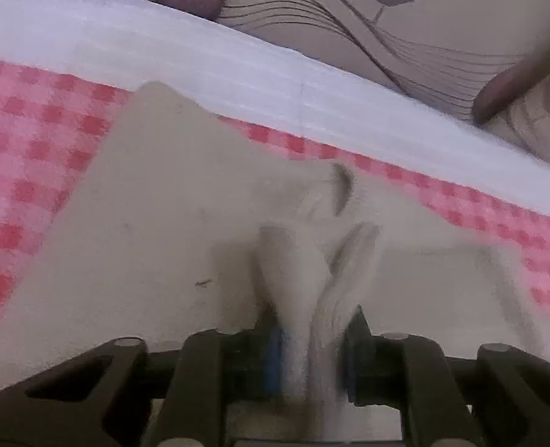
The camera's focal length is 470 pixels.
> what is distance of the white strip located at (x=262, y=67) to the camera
approx. 29.7 centimeters
